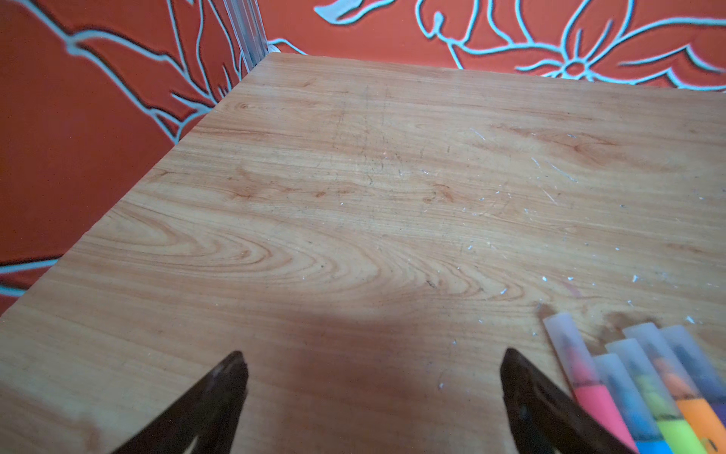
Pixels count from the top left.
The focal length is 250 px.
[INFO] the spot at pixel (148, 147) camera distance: 298 mm
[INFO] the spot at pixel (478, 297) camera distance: 176 mm
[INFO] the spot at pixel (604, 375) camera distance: 139 mm
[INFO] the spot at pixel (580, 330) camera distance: 163 mm
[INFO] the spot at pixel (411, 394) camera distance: 144 mm
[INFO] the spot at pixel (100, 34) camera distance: 242 mm
